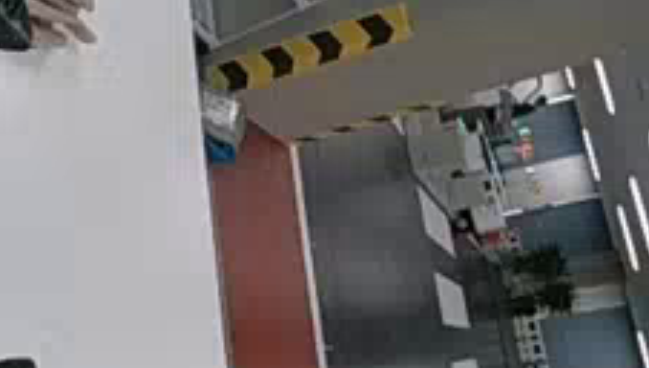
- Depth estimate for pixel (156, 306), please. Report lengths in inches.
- Roughly 15.9 inches
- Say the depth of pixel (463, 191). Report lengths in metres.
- Roughly 8.601 metres
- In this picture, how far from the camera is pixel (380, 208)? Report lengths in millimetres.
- Roughly 4983 millimetres
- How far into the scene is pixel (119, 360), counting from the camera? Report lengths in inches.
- Roughly 14.1 inches
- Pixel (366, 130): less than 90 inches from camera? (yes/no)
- No
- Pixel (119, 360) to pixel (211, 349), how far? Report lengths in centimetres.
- Roughly 10.4 centimetres
